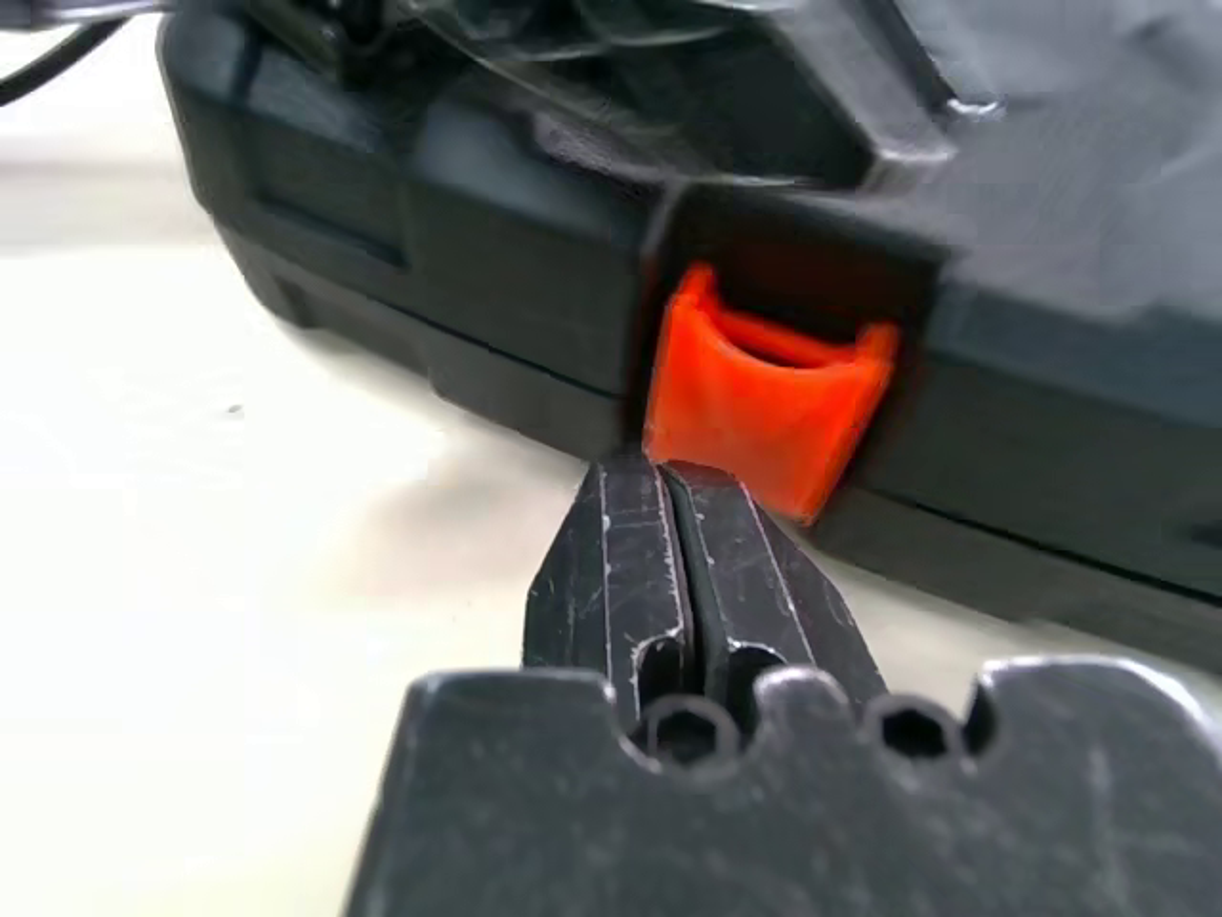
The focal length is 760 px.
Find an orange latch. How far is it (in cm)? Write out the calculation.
Location: (772, 386)
Endpoints: (654, 362), (865, 430)
Span in the image = sqrt((865 - 654)^2 + (430 - 362)^2) = 222 px
Physical span ≈ 3.0 cm
Distance from the camera = focal length * physical span / span in the image = 760 * 3.0 / 222 = 10.3 cm
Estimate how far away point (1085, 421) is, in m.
0.09
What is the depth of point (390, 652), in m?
0.12
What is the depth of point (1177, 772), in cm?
4.3
